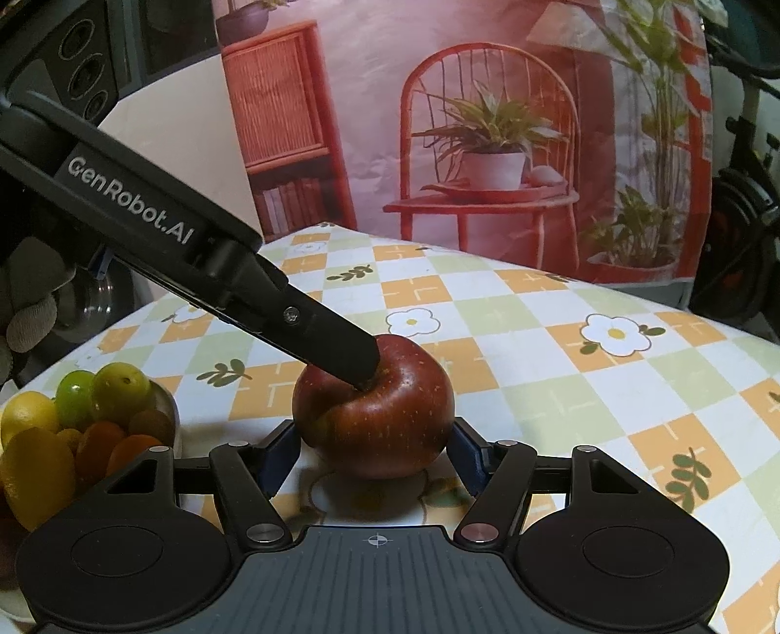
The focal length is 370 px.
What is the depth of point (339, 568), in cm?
4.8
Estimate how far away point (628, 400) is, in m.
0.171
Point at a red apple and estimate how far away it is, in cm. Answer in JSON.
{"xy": [388, 430], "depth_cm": 11.7}
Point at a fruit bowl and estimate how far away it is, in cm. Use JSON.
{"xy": [164, 399], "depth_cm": 19.3}
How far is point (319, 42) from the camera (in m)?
0.526
